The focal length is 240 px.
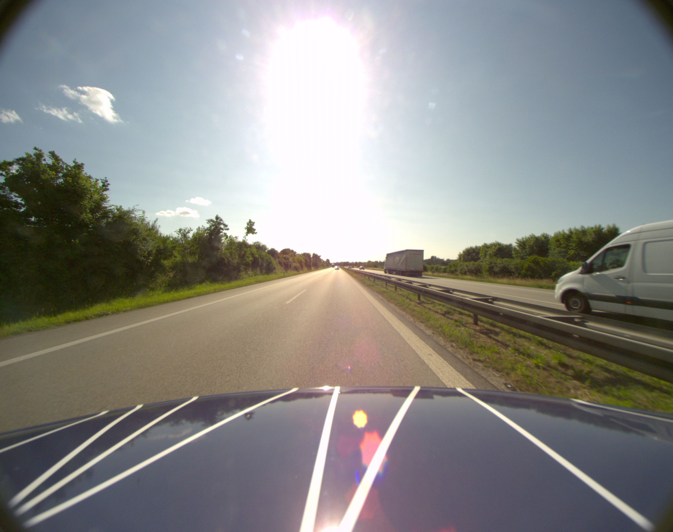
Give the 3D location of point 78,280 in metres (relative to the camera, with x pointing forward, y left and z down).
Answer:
(11.62, 12.78, 0.56)

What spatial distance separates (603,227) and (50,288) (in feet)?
340

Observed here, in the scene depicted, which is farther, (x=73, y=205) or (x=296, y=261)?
(x=296, y=261)

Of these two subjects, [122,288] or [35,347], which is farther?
[122,288]

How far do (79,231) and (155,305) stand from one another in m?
5.20

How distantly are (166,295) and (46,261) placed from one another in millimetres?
5511

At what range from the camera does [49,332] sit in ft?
22.9

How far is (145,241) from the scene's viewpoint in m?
14.2

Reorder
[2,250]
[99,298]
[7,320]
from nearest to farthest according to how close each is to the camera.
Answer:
1. [7,320]
2. [2,250]
3. [99,298]

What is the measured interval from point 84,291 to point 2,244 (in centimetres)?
331

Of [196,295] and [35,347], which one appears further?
[196,295]

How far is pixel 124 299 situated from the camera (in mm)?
13105

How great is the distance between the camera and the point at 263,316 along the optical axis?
811 cm

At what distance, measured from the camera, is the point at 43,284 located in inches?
398

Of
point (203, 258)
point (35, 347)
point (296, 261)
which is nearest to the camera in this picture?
point (35, 347)

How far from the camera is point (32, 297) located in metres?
9.77

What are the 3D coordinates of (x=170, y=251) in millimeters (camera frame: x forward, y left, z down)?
(17806, 12603, -1284)

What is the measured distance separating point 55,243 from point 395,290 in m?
16.0

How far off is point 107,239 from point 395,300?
14.3 m

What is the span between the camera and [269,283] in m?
25.0

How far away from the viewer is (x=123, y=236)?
12.3m

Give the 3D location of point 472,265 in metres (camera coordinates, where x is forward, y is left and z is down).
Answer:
(46.46, -26.46, -0.60)

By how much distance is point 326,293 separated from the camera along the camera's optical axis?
14.3 metres
